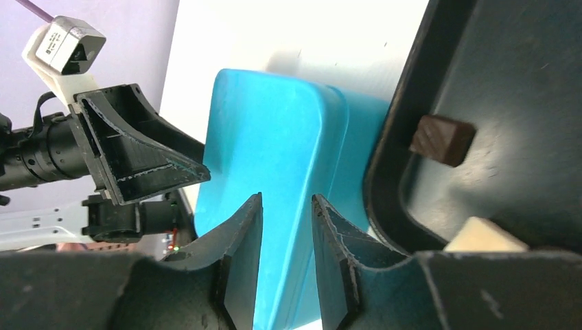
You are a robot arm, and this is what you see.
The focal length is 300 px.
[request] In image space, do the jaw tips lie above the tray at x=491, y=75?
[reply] No
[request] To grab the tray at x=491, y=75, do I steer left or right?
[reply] Right
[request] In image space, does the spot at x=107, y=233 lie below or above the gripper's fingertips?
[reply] Below
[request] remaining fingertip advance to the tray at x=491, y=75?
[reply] 0.057 m
